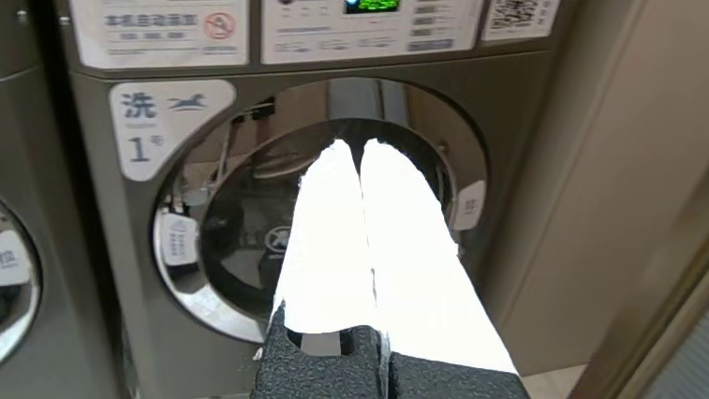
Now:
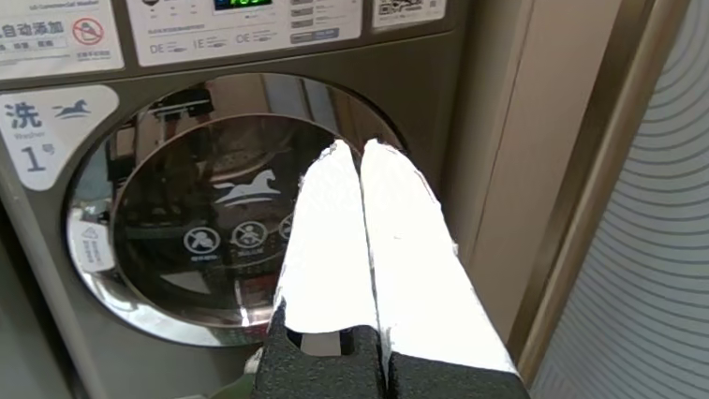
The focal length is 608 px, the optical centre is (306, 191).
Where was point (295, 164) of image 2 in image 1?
hidden
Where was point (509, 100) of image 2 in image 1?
[592, 119]
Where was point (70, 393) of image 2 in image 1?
[117, 385]
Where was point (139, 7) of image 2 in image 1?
[273, 6]
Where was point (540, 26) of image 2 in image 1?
[635, 50]
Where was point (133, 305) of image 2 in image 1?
[204, 300]
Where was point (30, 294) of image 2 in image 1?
[99, 284]
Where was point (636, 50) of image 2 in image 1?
out of view
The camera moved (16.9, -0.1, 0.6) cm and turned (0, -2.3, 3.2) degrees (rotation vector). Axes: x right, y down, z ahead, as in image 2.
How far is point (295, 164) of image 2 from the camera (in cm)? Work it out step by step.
Match in image 1: hidden, so can't triangulate
Depth by eye ≈ 90.4 cm
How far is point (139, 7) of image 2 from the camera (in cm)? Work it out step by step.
Match in image 1: (273, 6)
Lens distortion: small
Corrected for the turn = (273, 6) rotated by (0, 2.3, -3.2) degrees = (287, 8)
Disparity in x = 287 − 139 = 148 px
Pixels from centre = 287 − 306 = -19 px
Depth = (focal length × move right − pixels from centre × move ahead) ÷ disparity = (608 × 16.9 − (-19) × 0.6) ÷ 148 = (10275.2 − (-11.4)) ÷ 148 = 10286.6 ÷ 148 = 69.5 cm
